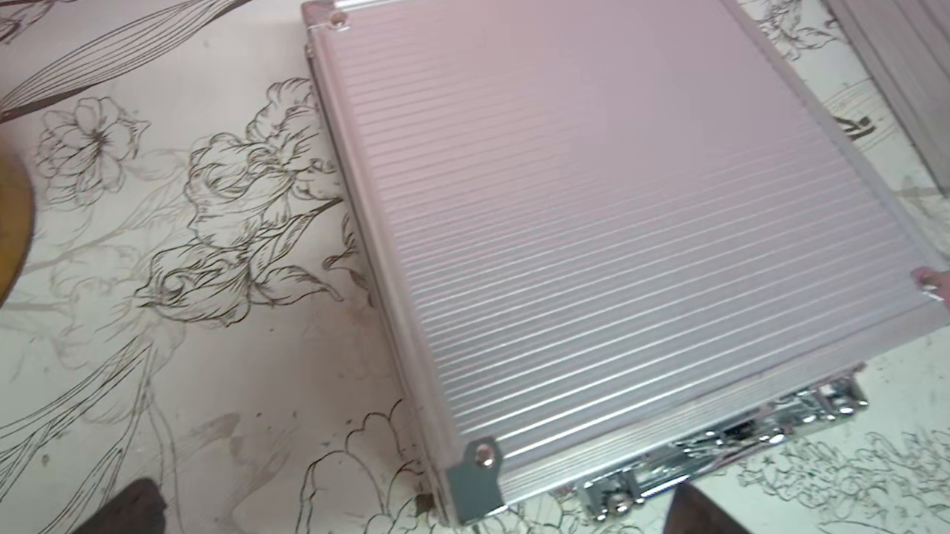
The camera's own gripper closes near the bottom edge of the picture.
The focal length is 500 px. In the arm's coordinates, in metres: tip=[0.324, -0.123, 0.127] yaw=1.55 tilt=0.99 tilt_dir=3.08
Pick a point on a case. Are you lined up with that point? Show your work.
Case: at (651, 260)
Where the gripper would land if lowered vertically: (396, 521)
Offset right in the picture ≈ 0.089 m
Offset up in the picture ≈ 0.077 m
Picture right, in the arm's axes = (cos(yaw), sin(yaw)) = (cos(1.55), sin(1.55)) = (0.021, 1.000)
Picture up, in the arm's axes = (-sin(yaw), cos(yaw)) = (-1.000, 0.021)
Move = offset right * picture right + offset up * picture up = 0.089 * (0.021, 1.000) + 0.077 * (-1.000, 0.021) = (-0.075, 0.091) m
New position = tip + move = (0.324, -0.123) + (-0.075, 0.091) = (0.249, -0.032) m
Distance to move = sqrt((-0.075)^2 + 0.091^2) = 0.118 m
Lined up (within 0.02 m)? 0.118 >= 0.02, so no
